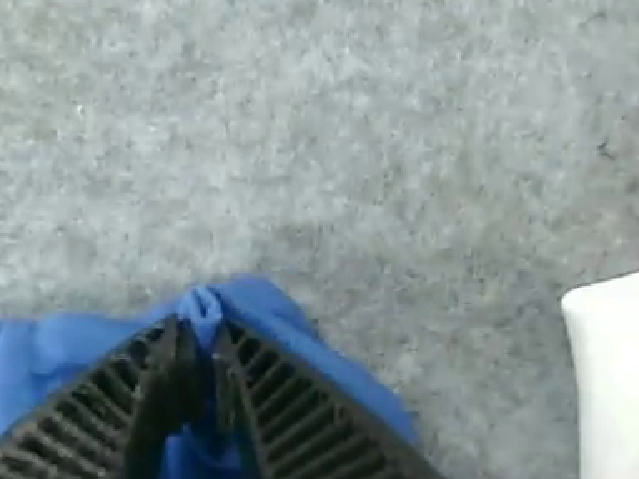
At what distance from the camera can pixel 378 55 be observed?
14.2 cm

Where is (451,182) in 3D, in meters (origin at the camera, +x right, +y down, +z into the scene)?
(0.024, -0.011, 0.142)

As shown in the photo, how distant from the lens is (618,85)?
5.62 inches

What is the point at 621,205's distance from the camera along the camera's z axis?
0.143 meters

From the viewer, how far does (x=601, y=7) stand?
5.61 inches

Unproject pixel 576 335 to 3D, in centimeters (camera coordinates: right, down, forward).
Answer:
(4.5, 1.7, 13.9)

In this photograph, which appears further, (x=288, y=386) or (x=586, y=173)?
(x=586, y=173)

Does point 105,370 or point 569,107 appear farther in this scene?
point 569,107

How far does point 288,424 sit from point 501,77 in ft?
0.249

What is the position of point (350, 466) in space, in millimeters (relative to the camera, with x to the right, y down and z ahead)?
(4, 28, 96)

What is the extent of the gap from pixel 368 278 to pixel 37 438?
0.068 meters

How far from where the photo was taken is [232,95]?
0.141 metres

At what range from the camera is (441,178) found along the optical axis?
5.61 inches

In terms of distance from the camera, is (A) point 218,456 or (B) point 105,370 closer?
(B) point 105,370

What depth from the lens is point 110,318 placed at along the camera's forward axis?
0.141 meters

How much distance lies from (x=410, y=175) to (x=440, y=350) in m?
0.033

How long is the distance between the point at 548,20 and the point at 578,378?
0.065 m

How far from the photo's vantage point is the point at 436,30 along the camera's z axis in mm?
142

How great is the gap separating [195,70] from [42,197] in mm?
38

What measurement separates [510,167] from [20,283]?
3.73 inches

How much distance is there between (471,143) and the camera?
0.142m
